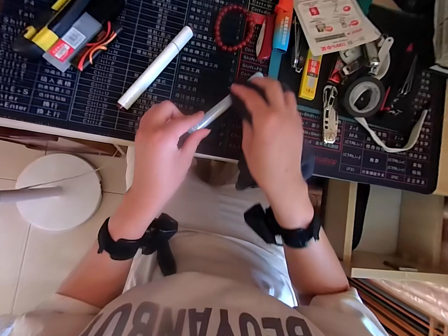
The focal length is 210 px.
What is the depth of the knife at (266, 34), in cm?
31.8
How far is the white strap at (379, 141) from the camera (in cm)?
34.3
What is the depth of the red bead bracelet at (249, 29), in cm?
31.1
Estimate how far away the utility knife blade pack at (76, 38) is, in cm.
27.0
